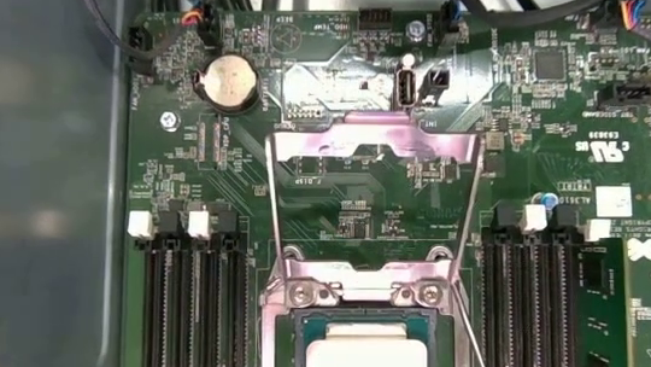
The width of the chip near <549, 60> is 1cm.
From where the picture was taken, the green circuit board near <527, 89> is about 18cm away.
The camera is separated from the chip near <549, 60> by 18cm.
